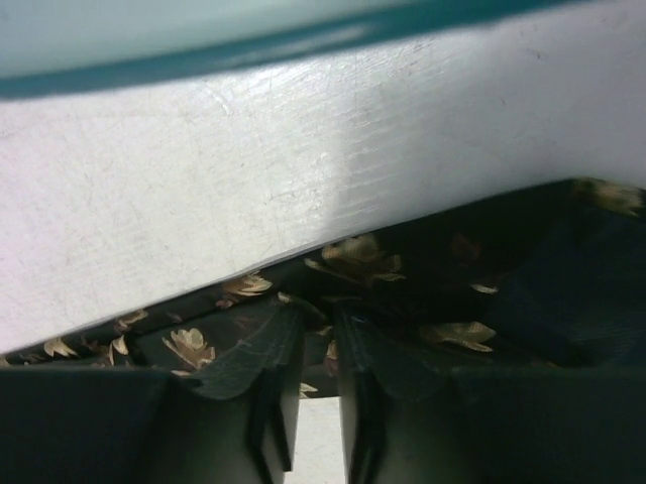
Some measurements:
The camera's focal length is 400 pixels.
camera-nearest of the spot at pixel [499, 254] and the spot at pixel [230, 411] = the spot at pixel [230, 411]
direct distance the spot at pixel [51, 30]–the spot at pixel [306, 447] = 222 mm
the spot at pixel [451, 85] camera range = 94 mm
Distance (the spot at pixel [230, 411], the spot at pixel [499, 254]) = 90 mm
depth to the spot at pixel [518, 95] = 91 mm
